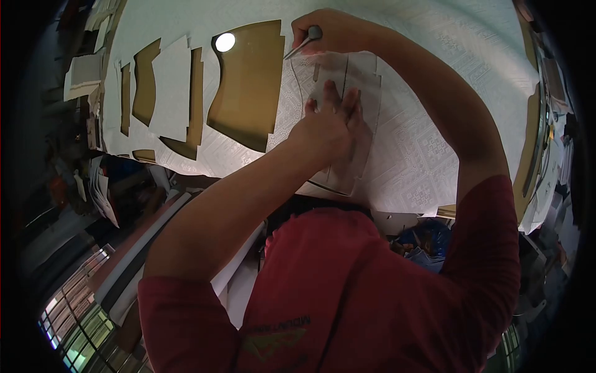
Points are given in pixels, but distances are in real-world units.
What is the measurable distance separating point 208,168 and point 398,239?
4.826ft

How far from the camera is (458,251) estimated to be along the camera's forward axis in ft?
0.542

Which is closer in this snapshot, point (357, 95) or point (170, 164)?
point (357, 95)

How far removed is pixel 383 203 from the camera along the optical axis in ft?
1.219

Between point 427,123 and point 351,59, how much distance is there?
189 mm

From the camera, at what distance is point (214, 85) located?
354 mm

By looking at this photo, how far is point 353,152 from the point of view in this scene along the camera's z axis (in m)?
0.346

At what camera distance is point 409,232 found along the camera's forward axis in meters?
1.292

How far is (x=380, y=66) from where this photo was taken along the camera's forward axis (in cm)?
27.6

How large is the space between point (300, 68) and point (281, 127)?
124 mm

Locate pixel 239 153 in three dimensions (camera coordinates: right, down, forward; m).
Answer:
(-0.121, -0.062, 0.399)

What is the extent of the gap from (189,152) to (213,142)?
8.3cm

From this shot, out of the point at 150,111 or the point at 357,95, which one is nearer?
the point at 357,95

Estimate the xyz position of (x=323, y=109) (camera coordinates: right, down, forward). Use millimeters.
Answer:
(45, -114, 285)

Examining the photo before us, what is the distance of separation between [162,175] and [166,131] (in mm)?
1694

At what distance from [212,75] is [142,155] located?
0.387 meters

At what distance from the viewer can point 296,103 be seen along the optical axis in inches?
13.34

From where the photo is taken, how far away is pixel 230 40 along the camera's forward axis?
1502mm

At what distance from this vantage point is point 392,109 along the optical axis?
11.83 inches

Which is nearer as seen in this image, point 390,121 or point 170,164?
point 390,121

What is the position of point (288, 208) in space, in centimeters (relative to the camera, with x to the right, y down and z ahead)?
(-1.9, 7.7, 54.1)
